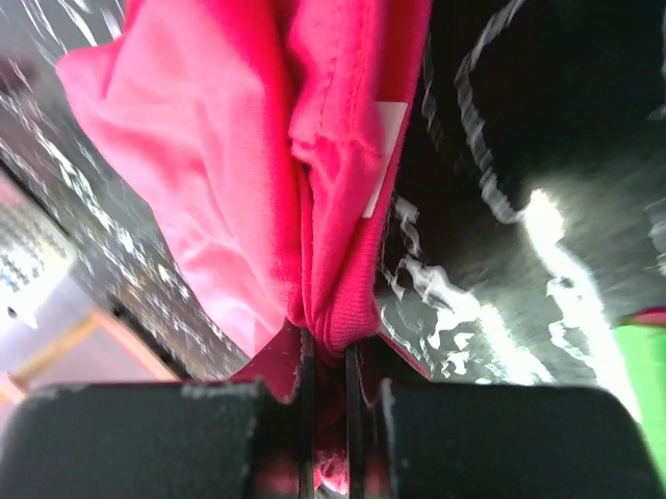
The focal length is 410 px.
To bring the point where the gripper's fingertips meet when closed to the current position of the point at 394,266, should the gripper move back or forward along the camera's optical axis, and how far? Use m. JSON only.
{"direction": "forward", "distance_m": 0.036}

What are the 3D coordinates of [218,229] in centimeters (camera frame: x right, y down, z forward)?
(-4.8, -1.0, 16.5)

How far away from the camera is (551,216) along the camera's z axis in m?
0.125

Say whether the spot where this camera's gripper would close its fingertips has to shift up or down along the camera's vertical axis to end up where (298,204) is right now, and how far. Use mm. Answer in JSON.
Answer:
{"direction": "up", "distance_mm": 33}

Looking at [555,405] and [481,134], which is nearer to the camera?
[555,405]

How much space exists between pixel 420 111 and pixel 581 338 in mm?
102

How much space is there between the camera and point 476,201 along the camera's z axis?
137 millimetres

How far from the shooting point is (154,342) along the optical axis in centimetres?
72.0

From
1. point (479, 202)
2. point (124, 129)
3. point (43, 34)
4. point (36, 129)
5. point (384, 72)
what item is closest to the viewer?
point (384, 72)

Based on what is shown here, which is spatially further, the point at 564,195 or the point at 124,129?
the point at 124,129

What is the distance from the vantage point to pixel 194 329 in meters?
0.481

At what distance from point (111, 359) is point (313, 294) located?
0.933m

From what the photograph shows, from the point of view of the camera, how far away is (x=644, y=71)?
8.9 cm

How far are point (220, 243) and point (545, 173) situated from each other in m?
0.124

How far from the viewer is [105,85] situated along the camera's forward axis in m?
0.155

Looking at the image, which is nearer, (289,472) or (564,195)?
(289,472)

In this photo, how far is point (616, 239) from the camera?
0.118 m

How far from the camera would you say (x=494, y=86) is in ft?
0.360

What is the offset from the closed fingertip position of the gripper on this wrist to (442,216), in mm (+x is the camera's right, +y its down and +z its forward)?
(41, -33, 1)

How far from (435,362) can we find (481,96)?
0.148 metres

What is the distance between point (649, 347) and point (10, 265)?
0.619 metres

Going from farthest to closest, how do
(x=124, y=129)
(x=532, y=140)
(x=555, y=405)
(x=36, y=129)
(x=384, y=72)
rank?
(x=36, y=129) > (x=124, y=129) > (x=532, y=140) > (x=384, y=72) > (x=555, y=405)

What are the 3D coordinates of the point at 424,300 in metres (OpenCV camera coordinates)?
(0.040, 0.022, 0.190)

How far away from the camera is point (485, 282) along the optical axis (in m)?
0.159

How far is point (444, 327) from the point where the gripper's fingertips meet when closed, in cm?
7.1

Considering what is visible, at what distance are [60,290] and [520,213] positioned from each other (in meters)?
0.929

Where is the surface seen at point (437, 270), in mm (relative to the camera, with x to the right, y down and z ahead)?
(42, 7, 171)
